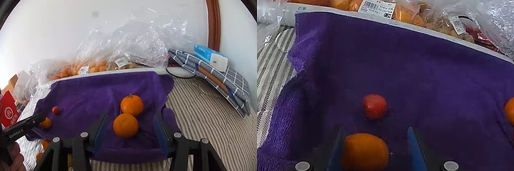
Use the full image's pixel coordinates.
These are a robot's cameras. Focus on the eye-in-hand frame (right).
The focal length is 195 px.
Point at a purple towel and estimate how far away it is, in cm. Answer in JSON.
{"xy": [411, 69], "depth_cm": 24.2}
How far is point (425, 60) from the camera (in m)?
0.263
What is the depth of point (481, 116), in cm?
21.2
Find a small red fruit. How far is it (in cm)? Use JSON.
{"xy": [375, 106], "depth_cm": 16.5}
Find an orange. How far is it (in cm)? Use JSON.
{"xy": [365, 153], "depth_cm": 12.3}
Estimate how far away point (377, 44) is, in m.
0.243
